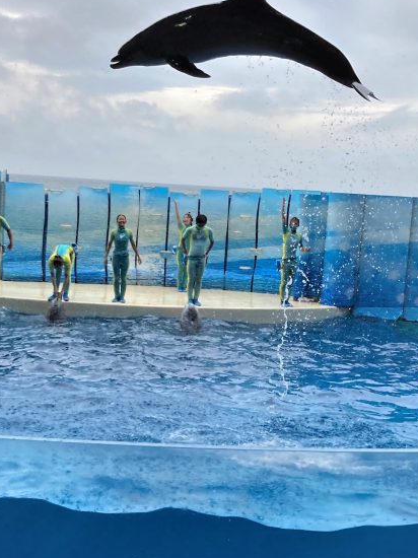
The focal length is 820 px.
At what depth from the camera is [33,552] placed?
11.1 ft

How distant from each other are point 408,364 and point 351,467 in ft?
19.6

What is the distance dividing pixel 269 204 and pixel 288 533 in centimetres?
1082

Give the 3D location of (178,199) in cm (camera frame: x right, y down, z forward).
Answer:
(-52, -134, 1386)

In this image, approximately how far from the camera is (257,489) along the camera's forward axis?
3.43 metres

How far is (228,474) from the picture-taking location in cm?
339

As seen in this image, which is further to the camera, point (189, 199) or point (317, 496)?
point (189, 199)

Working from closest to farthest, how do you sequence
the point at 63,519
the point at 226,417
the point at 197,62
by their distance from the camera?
the point at 63,519 < the point at 197,62 < the point at 226,417

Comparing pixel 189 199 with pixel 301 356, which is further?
pixel 189 199

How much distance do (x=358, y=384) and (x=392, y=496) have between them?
4712 mm

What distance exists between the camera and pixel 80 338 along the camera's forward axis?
963cm

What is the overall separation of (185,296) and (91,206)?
2305 millimetres

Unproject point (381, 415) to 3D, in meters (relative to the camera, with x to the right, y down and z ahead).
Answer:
(1.48, 1.17, 6.97)

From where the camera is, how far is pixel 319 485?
11.3ft

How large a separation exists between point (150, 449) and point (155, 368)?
4854 millimetres

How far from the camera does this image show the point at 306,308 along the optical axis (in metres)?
12.3

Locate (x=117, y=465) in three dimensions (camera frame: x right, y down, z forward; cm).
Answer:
(-39, 79, 340)

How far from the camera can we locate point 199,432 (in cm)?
610

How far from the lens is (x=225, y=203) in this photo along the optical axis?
1400 centimetres

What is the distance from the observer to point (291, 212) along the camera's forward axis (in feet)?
44.7

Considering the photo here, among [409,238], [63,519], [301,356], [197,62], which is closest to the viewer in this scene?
[63,519]

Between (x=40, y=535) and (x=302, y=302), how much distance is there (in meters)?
9.79
